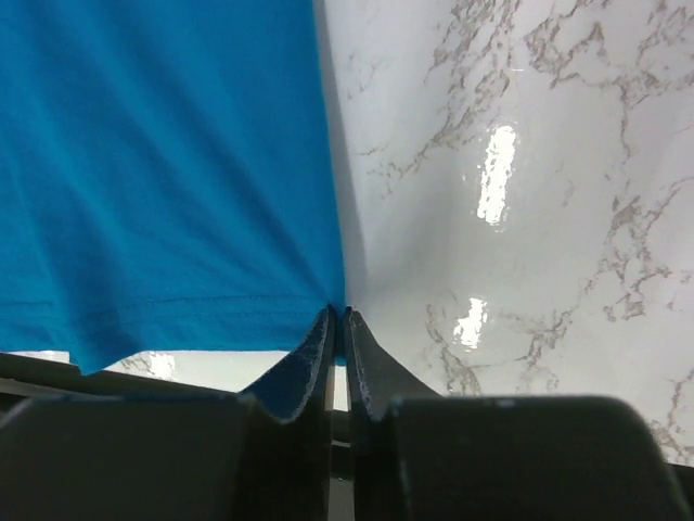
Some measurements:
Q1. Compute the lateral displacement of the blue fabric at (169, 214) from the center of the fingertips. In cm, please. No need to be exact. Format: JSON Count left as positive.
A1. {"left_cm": 6}

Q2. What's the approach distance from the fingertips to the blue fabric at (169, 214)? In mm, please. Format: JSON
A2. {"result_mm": 34}

